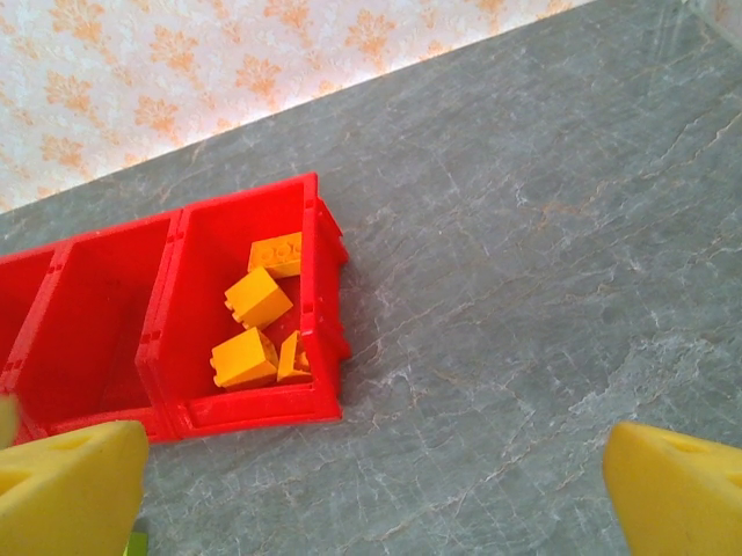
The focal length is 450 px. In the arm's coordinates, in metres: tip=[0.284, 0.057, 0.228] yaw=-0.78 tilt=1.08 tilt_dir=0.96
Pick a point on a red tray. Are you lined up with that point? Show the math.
Red tray: pixel (114, 315)
Spot straight below the gripper: (493, 533)
Error right in the picture: about -0.321 m
Error up in the picture: about 0.187 m
Picture right, in the arm's axes = (cos(yaw), sin(yaw)) = (cos(-0.78), sin(-0.78)) = (0.711, -0.703)
Picture up, in the arm's axes = (-sin(yaw), cos(yaw)) = (0.703, 0.711)
Move = error right * picture right + error up * picture up = -0.321 * (0.711, -0.703) + 0.187 * (0.703, 0.711) = (-0.097, 0.359) m
Target = tip + move = (0.284, 0.057) + (-0.097, 0.359) = (0.187, 0.416) m
Length of the move = sqrt((-0.097)^2 + 0.359^2) = 0.372 m
Lined up (within 0.02 m)? 0.372 >= 0.02, so no
